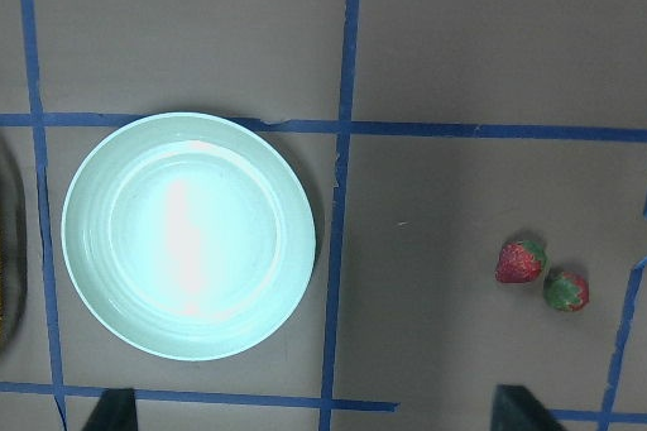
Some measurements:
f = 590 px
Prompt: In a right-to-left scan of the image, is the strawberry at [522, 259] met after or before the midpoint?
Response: before

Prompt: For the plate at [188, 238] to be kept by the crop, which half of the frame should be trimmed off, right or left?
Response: right

